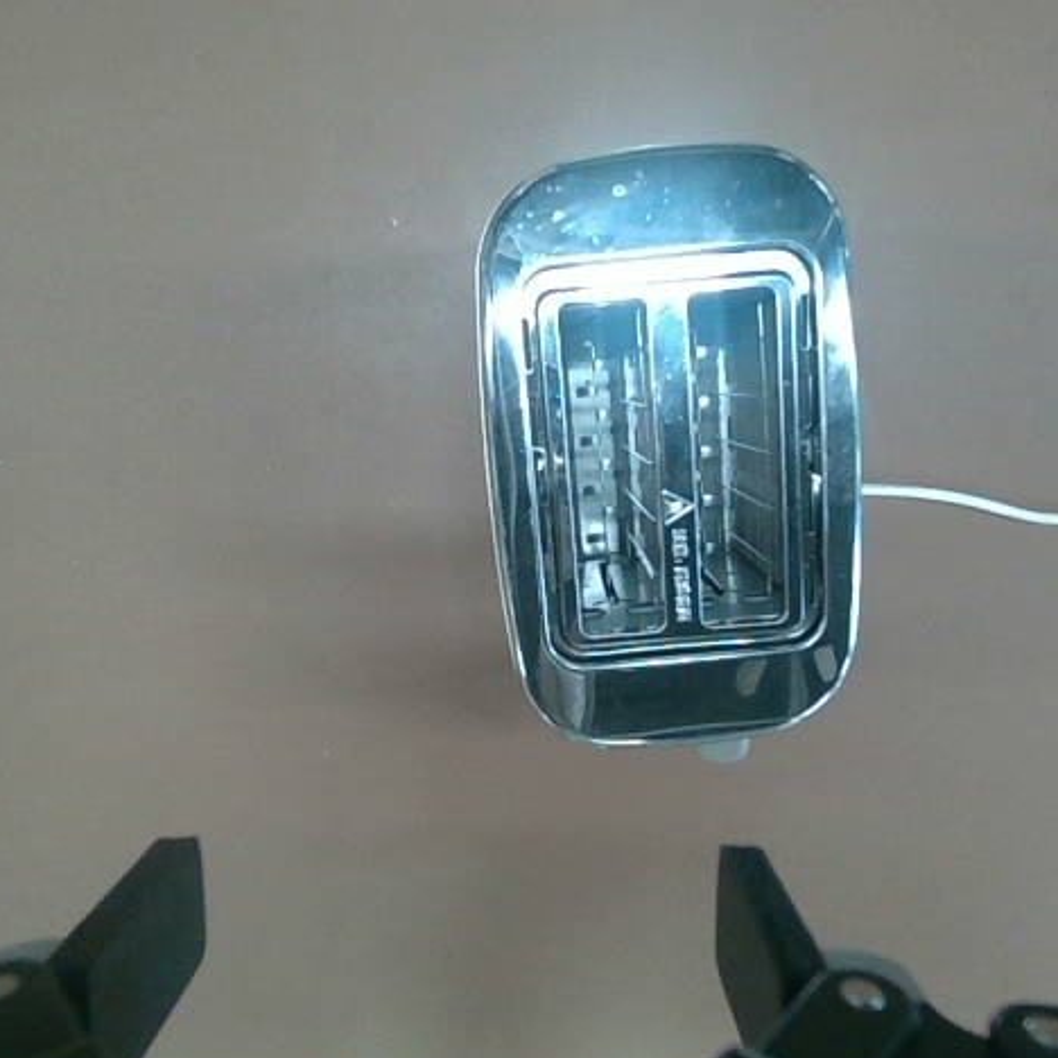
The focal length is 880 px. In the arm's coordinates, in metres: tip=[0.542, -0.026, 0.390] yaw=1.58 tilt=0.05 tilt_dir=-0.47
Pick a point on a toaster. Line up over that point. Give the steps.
Toaster: at (670, 534)
Where the gripper would land: (506, 604)
Error right in the picture: about 0.069 m
Error up in the picture: about 0.030 m
Picture right, in the arm's axes = (cos(yaw), sin(yaw)) = (cos(1.58), sin(1.58)) = (-0.009, 1.000)
Picture up, in the arm's axes = (-sin(yaw), cos(yaw)) = (-1.000, -0.009)
Move = error right * picture right + error up * picture up = 0.069 * (-0.009, 1.000) + 0.030 * (-1.000, -0.009) = (-0.031, 0.069) m
New position = tip + move = (0.542, -0.026) + (-0.031, 0.069) = (0.511, 0.043) m
Length of the move = sqrt((-0.031)^2 + 0.069^2) = 0.076 m
Lined up before moving (within 0.02 m)? 0.076 >= 0.02, so no
